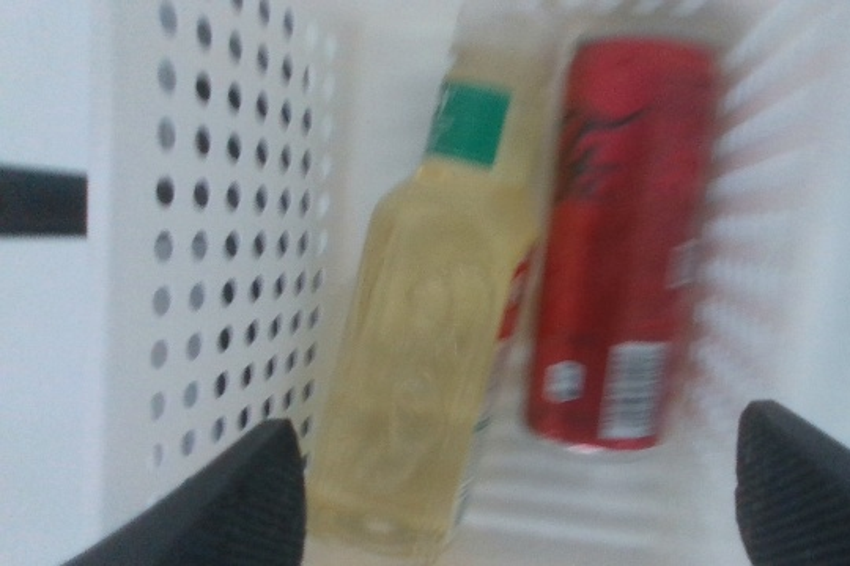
[request] Is the tool tip left of the red can?
[reply] Yes
[request] Is the tool tip left of the tea bottle?
[reply] No
[request] Robot, how far forward along the approach axis is the tea bottle from your fingertips?
[reply] Projected onto the approach axis, the distance from the fingertips to the tea bottle comes to 10.9 cm.
